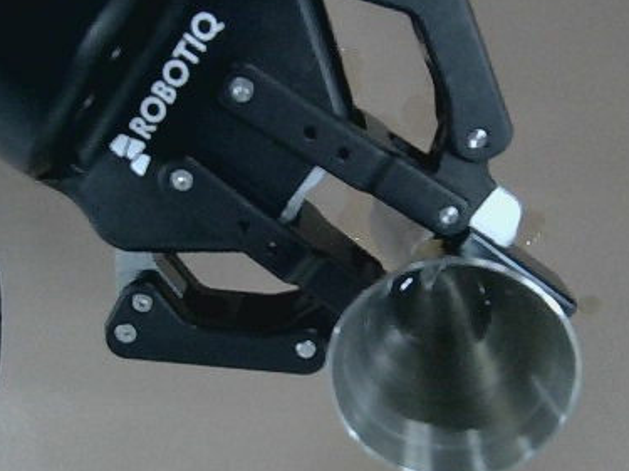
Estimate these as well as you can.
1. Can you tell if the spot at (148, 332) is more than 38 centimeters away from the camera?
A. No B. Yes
A
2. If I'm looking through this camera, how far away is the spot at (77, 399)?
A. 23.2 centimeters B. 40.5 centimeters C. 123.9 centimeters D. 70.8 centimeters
B
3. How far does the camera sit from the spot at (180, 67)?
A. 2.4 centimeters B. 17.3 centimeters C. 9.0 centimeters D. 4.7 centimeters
B
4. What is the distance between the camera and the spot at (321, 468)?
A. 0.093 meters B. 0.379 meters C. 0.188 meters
B
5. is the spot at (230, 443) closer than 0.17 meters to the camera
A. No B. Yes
A
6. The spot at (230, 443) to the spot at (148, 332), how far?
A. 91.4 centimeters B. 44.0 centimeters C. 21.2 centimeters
C
